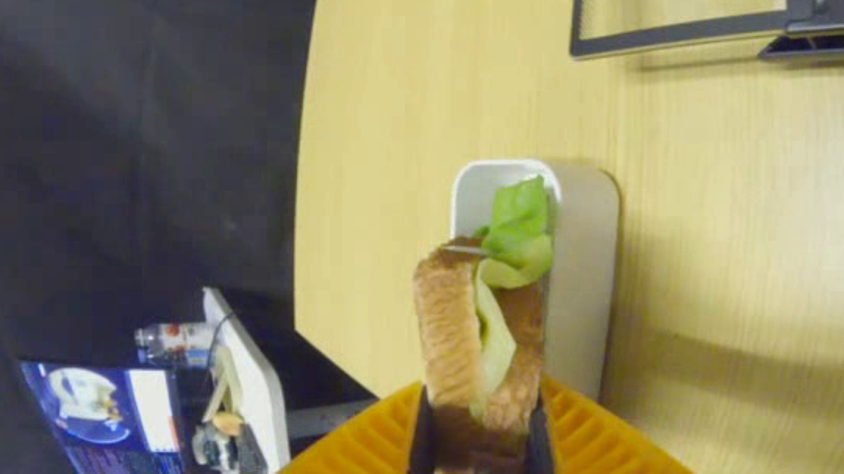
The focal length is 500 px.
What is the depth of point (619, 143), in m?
0.247
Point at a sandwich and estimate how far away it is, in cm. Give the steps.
Pixel: (471, 368)
Edges: (425, 359), (543, 359)
Size in pixels = 543 − 425 = 118 px
True size ≈ 3.0 cm
Distance from the camera = focal length × true size ÷ size in pixels = 500 × 3.0 ÷ 118 = 12.7 cm
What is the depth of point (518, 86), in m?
0.303
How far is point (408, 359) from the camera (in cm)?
36.3
